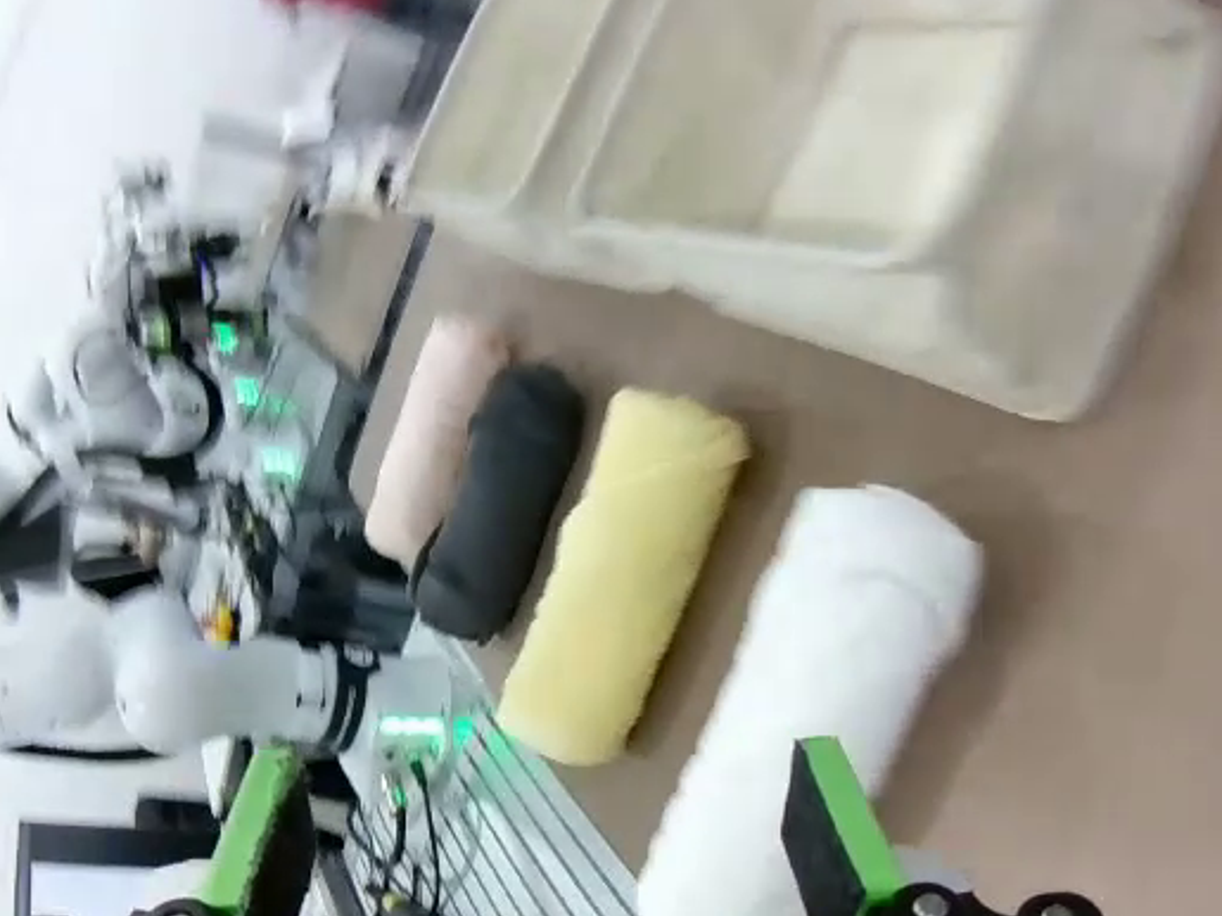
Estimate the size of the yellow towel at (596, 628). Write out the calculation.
Physical span ≈ 21.1 cm
Opposite edges: (545, 756), (689, 402)
Span in pixels = √((689 − 545)² + (756 − 402)²) = 382 px
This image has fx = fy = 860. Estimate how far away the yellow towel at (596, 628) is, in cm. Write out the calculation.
Distance from the camera = focal length × physical span / span in pixels = 860 × 21.1 / 382 = 47.5 cm
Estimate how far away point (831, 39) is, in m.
0.452
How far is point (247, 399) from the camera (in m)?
2.698
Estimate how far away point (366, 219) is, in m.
2.095
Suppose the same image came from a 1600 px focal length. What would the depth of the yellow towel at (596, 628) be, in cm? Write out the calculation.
Distance from the camera = focal length × physical span / span in pixels = 1600 × 21.1 / 382 = 88.4 cm
